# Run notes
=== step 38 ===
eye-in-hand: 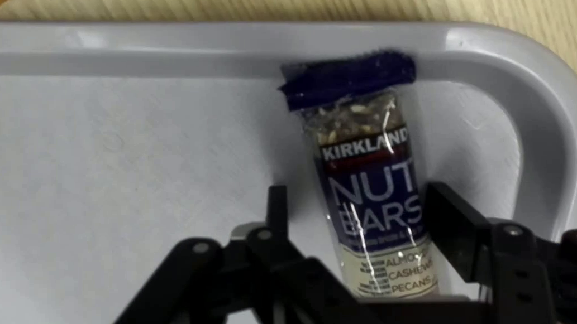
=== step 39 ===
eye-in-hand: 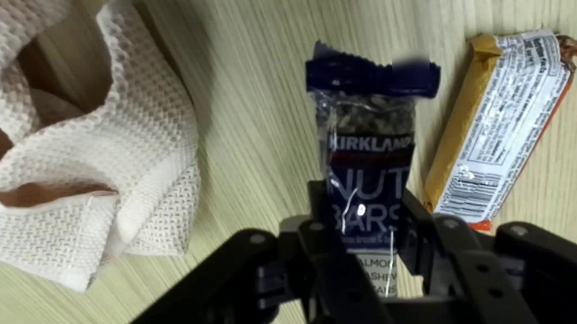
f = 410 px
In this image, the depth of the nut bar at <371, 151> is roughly 5.3 in.
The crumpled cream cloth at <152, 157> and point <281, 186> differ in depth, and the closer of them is the crumpled cream cloth at <152, 157>.
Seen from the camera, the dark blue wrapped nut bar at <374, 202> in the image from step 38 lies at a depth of 5.8 in.
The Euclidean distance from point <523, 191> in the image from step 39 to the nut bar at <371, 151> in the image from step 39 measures 6.7 in.
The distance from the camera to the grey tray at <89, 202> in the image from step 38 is 7.0 in.
